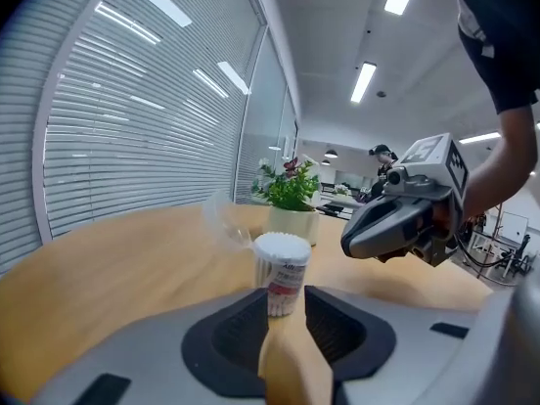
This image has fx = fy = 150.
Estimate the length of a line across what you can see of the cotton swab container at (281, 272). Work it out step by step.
Real span ~ 4.5 cm
Edge pixels: (256, 276), (305, 271)
Span in the image = sqrt((305 - 256)**2 + (276 - 271)**2) = 49 px
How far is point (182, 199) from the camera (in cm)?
65.3
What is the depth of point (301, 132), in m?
3.91
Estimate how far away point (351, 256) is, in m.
0.14
